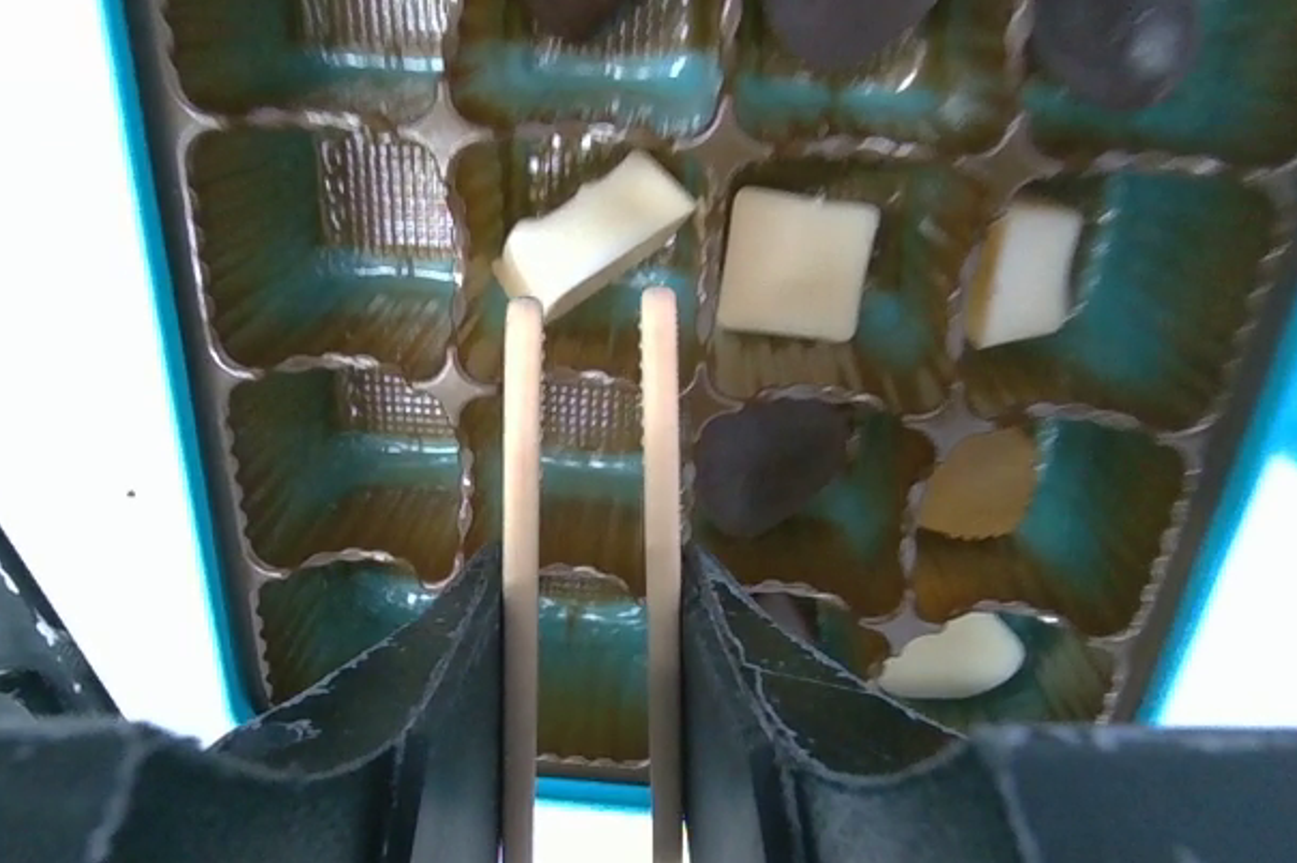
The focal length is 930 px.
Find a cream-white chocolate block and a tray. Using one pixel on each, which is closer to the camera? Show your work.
Cream-white chocolate block: pixel (799, 237), depth ≈ 17.0 cm
Tray: pixel (370, 119), depth ≈ 14.6 cm
Comparison: 14.6 < 17.0
Answer: tray
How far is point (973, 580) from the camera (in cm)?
18.5
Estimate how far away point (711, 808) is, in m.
0.088
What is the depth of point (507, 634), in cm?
11.7
